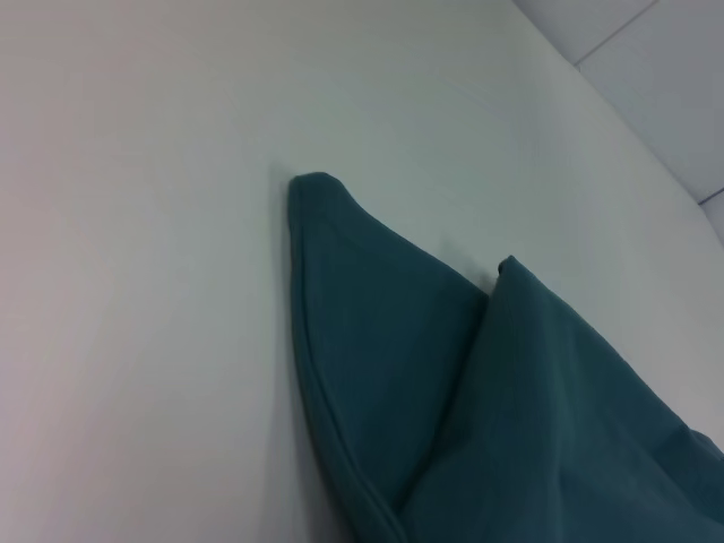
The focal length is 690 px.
The z-distance from the camera to pixel 567,488 is 0.310 metres.
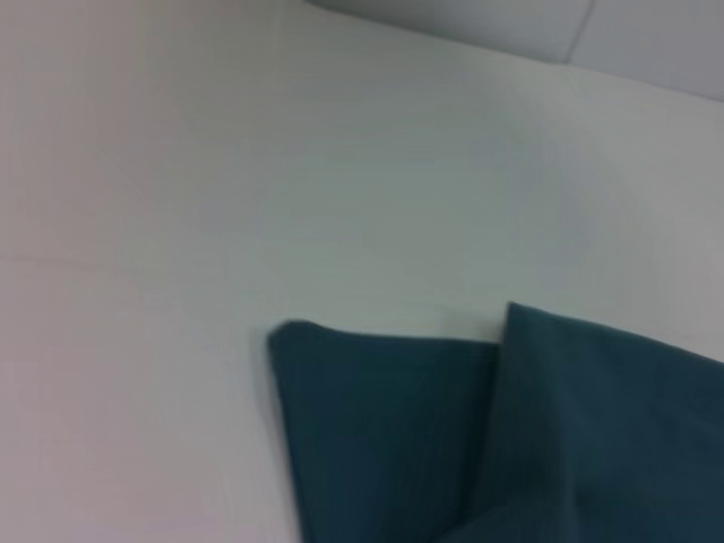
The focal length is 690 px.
The z-distance from the camera to the blue shirt at 509,454 is 0.304 metres.
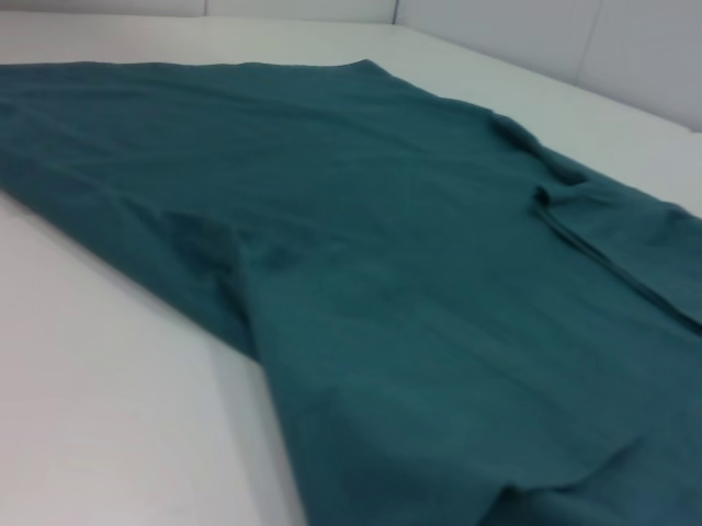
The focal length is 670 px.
The z-distance from the camera to pixel 324,105 is 0.679 metres.
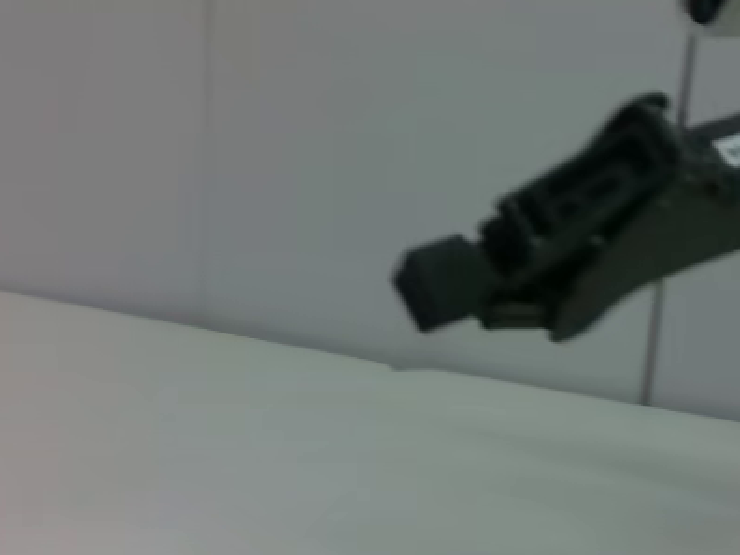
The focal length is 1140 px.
The z-distance from the camera to pixel 473,2 is 0.838 metres.
